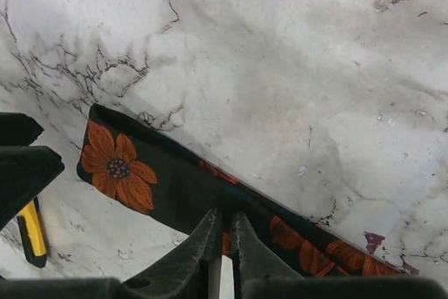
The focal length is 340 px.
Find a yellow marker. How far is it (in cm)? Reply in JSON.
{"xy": [28, 220], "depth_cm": 21.8}
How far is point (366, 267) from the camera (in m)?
0.133
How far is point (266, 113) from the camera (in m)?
0.134
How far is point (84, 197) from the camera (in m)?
0.200
